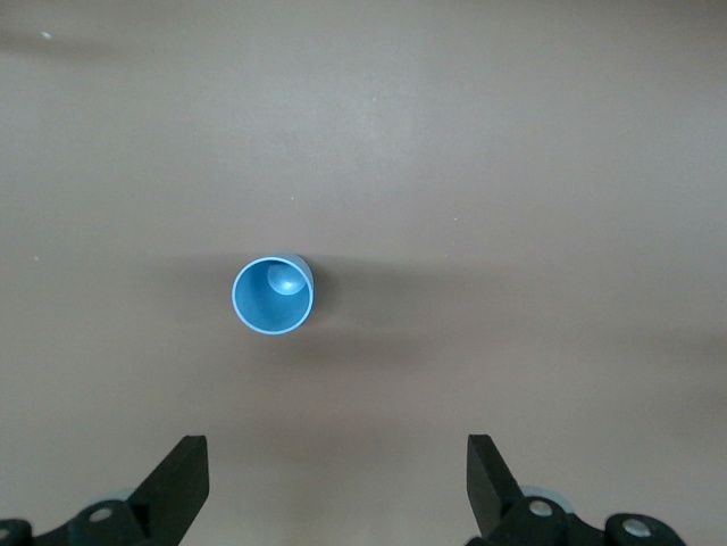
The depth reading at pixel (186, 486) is 13.3 centimeters.
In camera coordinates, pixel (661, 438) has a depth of 60.4 centimeters.
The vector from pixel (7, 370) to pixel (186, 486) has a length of 57.2 centimeters.
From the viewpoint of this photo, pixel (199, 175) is 49.8 centimeters away.
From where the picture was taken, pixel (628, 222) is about 53.0 centimeters away.
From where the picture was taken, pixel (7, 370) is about 54.5 centimeters away.
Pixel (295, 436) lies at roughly 58.3 centimeters from the camera.
